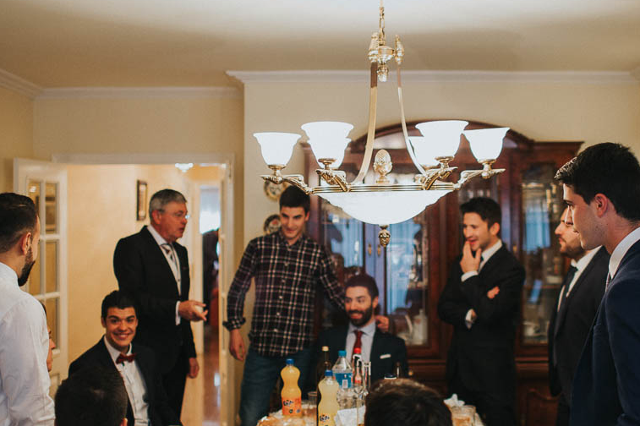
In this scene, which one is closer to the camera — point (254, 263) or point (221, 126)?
point (254, 263)

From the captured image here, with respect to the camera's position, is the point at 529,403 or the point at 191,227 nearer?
the point at 529,403

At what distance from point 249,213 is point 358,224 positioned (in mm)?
761

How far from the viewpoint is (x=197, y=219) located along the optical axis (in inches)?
360

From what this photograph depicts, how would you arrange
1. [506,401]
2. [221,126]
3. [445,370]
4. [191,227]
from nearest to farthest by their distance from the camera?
[506,401]
[445,370]
[221,126]
[191,227]

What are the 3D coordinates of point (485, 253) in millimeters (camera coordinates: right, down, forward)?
(914, 227, 3842)

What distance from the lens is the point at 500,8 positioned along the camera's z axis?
3.17 meters

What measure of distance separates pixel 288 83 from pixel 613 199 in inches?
122

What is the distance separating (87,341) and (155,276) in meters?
2.80

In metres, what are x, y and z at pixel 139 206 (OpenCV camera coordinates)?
(-1.90, -0.06, 7.45)

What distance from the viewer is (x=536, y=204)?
435cm

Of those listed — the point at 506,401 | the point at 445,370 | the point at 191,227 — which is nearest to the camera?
the point at 506,401

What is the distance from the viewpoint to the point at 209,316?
32.2 ft

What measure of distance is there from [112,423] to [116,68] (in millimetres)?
3121

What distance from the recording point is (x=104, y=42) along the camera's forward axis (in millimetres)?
3776

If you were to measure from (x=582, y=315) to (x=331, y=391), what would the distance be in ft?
3.51

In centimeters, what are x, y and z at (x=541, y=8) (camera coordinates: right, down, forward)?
(100, -92, 316)

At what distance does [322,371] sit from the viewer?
330cm

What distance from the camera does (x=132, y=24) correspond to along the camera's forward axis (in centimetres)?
343

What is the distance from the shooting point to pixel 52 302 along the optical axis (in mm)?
4972

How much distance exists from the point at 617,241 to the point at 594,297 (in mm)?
1057

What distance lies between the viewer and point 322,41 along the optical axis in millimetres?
3804
